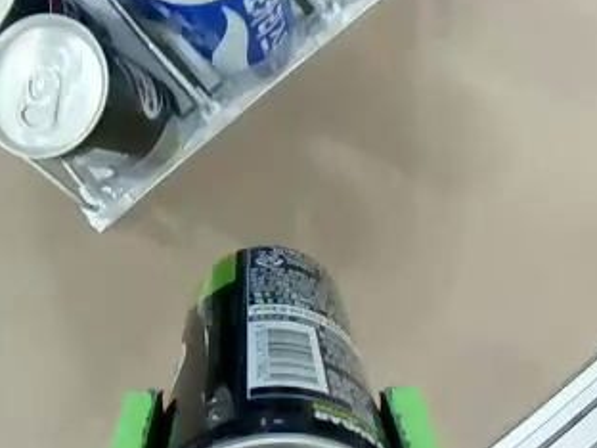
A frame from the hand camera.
**How far is point column 410, row 75 from me, looking through this camera?
[A] 14 inches
[B] 58 inches
[C] 28 inches
[D] 118 inches**
[A]

**I'd like to know which is nearer the camera: point column 326, row 144 or the black can located at column 276, row 414.
[A] the black can located at column 276, row 414
[B] point column 326, row 144**
[A]

**What's the distance to point column 532, row 343 from the camera position?
[A] 21 inches
[B] 14 inches
[C] 9 inches**
[B]

**Estimate the real-world distance between point column 326, row 144 and the black can located at column 276, row 414.
[A] 7 inches
[B] 10 inches**
[B]

**If you measured straight from point column 410, row 75 to point column 270, row 146 with a ruler, what would you get in inches? No need to be exact.**
3 inches

**Point column 270, row 146 farther than point column 287, row 435 by?
[A] 10 inches
[B] 27 inches
[C] 16 inches**
[A]

**What distance is point column 473, row 85 from the camera at?
[A] 9 inches
[B] 22 inches
[C] 14 inches**
[C]

**Please report the distance between the lens and point column 123, row 368.
[A] 25 inches
[B] 14 inches**
[B]

